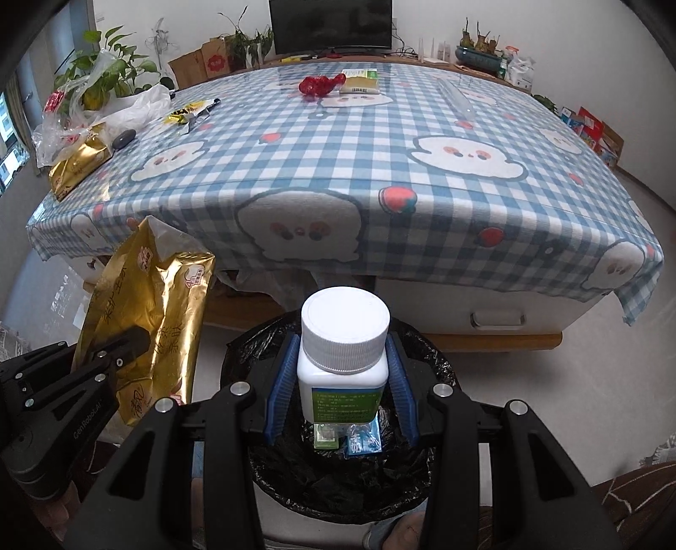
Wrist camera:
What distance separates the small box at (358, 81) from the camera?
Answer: 31.1 centimetres
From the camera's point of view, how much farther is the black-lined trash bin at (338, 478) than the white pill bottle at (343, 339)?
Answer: 22.2 centimetres
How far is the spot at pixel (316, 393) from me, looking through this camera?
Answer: 9.8 centimetres
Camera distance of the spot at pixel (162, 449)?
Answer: 4.2 centimetres
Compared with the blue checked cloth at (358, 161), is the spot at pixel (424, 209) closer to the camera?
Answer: Yes
